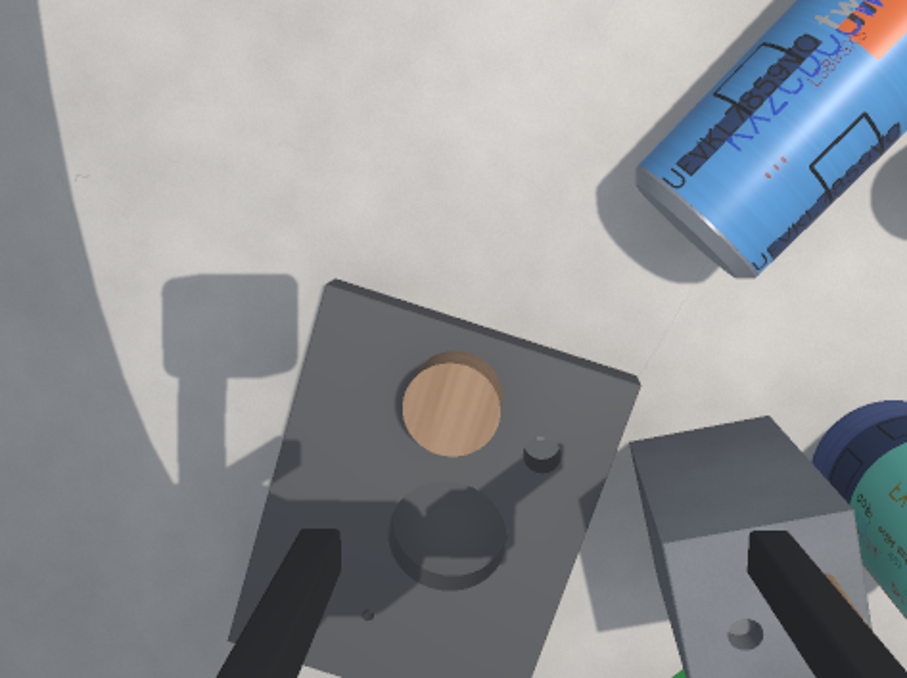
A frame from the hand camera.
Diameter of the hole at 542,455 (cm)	1.5
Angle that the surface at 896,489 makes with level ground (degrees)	90
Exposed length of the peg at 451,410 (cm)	1.5
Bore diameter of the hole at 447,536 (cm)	4.7
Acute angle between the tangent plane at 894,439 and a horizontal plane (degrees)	90
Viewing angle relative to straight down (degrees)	17
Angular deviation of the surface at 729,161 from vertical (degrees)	66
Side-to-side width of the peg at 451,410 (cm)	3.5
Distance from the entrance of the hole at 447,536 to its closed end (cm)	1.0
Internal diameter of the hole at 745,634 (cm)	1.0
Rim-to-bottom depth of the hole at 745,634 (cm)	0.7
